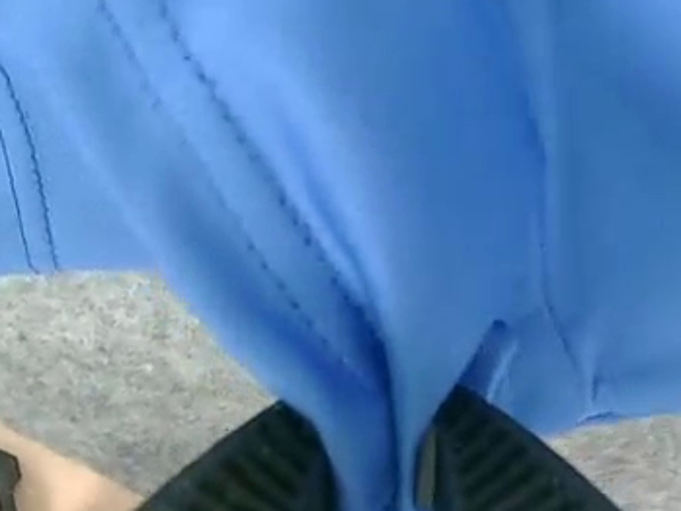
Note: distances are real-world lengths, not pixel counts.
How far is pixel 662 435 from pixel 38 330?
0.571 ft

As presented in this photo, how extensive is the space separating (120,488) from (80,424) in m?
0.025

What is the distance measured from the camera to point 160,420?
257 mm

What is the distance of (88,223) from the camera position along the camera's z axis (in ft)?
0.710

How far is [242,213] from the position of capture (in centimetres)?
12.1

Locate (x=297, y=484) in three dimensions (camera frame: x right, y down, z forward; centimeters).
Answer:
(-0.5, 2.7, 10.7)

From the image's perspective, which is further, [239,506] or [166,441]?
[166,441]

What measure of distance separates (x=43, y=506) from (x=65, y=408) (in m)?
0.039

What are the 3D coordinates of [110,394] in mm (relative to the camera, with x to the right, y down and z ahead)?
(-63, 39, 254)

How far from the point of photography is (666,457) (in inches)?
9.75

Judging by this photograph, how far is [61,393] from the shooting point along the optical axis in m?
0.256

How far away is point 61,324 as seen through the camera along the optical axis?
0.804ft

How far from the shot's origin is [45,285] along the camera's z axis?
0.785 ft

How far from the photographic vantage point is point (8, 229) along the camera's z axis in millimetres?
228

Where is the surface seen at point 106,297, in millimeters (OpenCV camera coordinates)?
(-61, 11, 239)

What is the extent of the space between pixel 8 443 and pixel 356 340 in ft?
0.591

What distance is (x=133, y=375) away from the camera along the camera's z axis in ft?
0.821

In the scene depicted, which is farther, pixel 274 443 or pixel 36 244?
pixel 36 244

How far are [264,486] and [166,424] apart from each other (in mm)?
157
